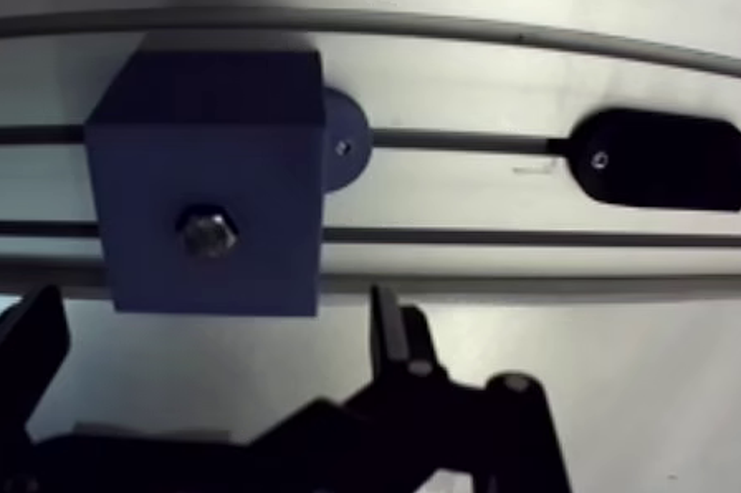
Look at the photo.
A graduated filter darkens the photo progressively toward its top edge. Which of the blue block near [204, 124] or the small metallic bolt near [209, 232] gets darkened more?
the blue block
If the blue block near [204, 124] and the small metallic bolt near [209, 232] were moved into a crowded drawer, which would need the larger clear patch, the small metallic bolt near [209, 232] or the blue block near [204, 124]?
the blue block
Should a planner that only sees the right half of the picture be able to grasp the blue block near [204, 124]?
no
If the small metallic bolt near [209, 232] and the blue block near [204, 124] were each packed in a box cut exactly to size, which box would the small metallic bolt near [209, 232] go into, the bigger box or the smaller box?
the smaller box
